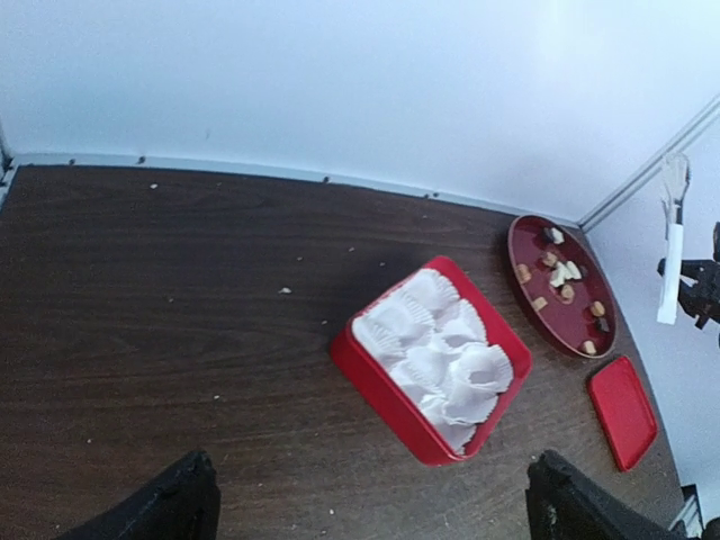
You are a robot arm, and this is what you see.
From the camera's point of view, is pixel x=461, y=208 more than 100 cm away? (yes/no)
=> no
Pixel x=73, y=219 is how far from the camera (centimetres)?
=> 33.6 cm
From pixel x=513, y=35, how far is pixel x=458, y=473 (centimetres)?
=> 54.4 cm
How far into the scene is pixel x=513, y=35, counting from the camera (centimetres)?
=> 40.1 cm
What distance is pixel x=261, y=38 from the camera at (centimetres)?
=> 35.0 cm
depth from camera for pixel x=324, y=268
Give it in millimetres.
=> 451 mm
